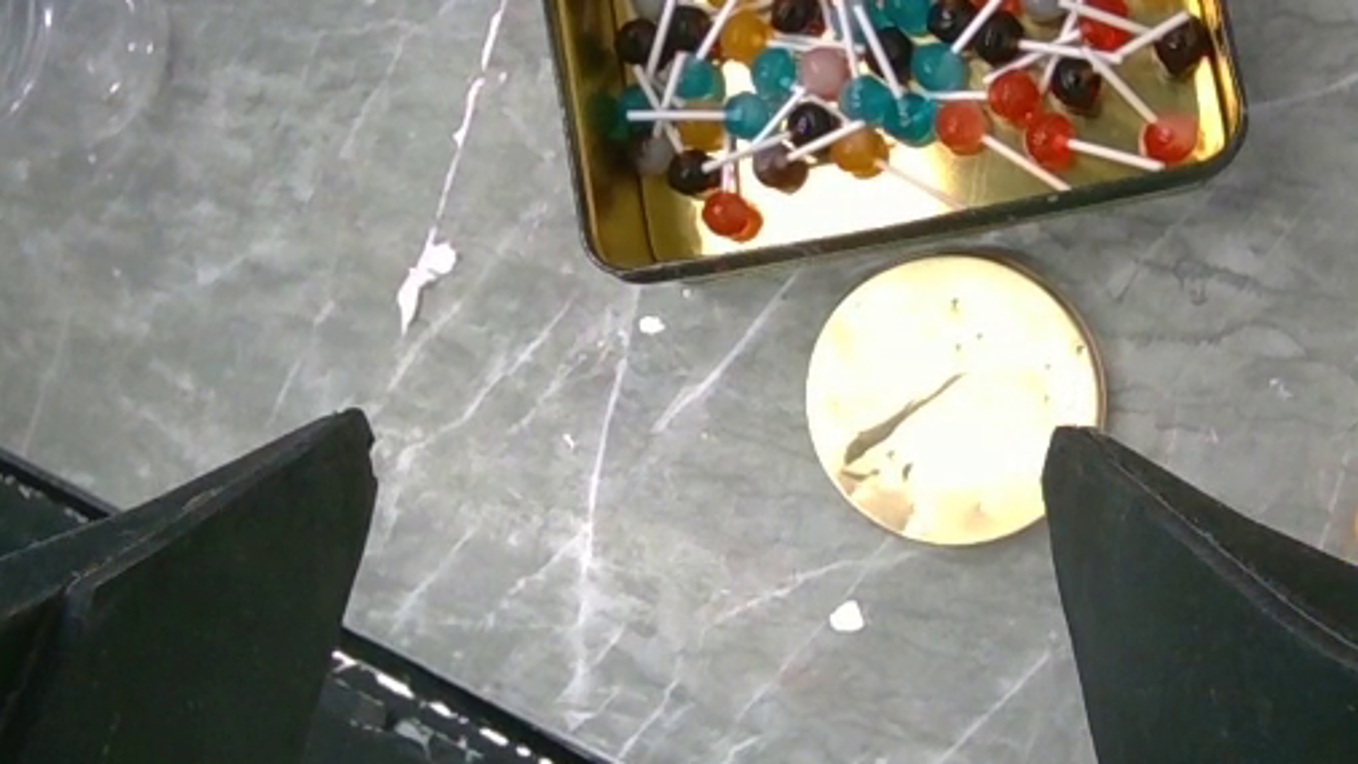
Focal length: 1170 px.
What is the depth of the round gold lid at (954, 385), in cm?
33.3
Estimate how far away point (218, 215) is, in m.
0.416
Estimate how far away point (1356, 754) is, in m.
0.072
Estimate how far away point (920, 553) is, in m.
0.340
